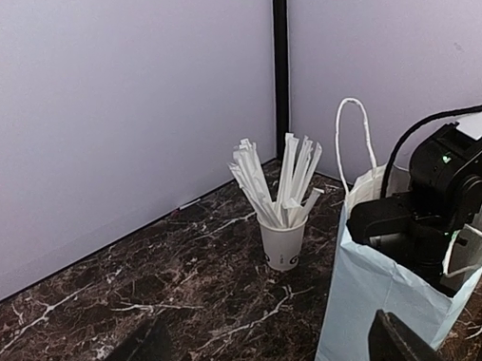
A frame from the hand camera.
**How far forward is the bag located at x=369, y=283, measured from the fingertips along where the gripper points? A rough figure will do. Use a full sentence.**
For the fingertips to be even with the bag located at x=369, y=283, the arm must advance 13 cm.

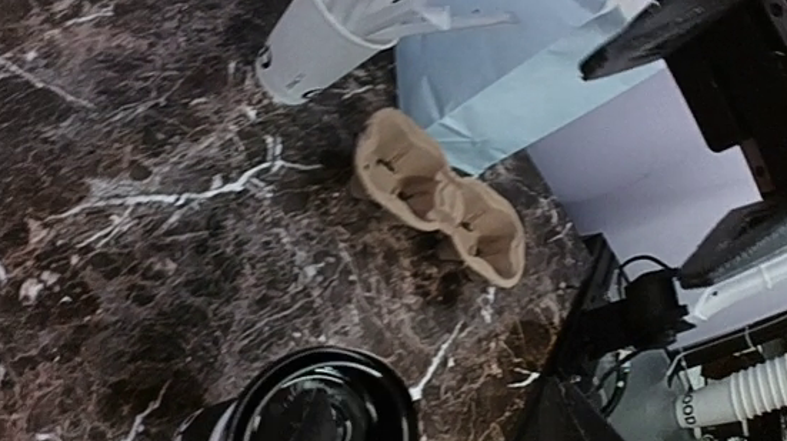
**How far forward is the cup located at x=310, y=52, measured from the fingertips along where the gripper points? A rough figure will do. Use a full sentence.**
For the fingertips to be even with the cup located at x=310, y=52, the arm must advance 30 cm.

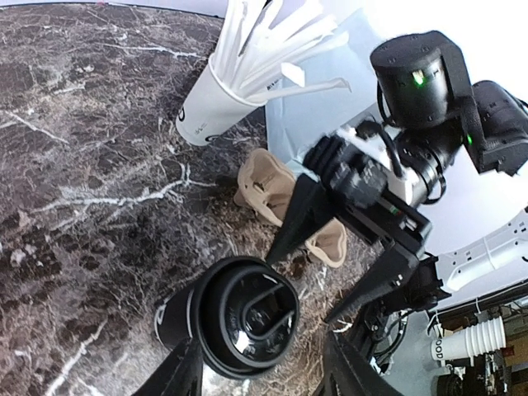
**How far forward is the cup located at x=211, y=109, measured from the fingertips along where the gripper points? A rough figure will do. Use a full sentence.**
For the fingertips to be even with the cup located at x=211, y=109, the arm must advance 27 cm.

